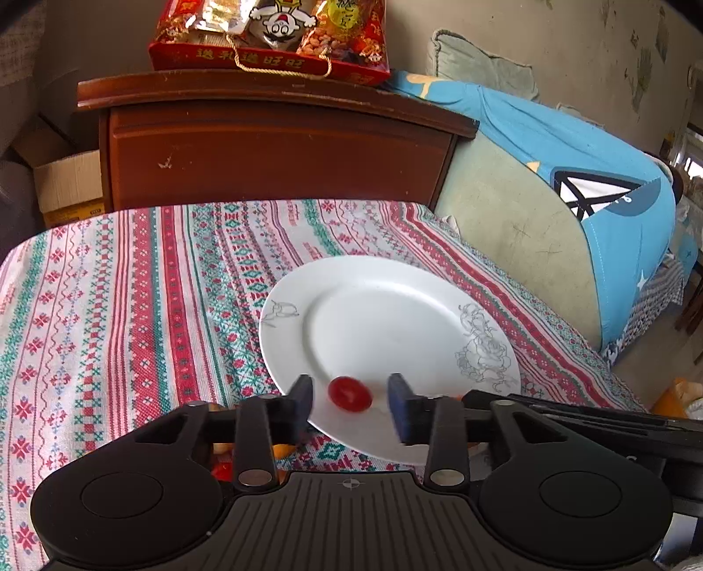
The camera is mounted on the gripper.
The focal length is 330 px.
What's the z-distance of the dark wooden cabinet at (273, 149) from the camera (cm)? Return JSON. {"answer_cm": 31.9}
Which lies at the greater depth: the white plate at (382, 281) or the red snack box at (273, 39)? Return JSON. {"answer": "red snack box"}
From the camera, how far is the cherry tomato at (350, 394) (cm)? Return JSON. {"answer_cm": 18.7}
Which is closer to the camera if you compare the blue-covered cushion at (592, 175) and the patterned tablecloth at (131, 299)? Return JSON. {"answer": "patterned tablecloth"}
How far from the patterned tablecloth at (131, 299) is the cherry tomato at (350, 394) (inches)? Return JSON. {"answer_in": 7.4}
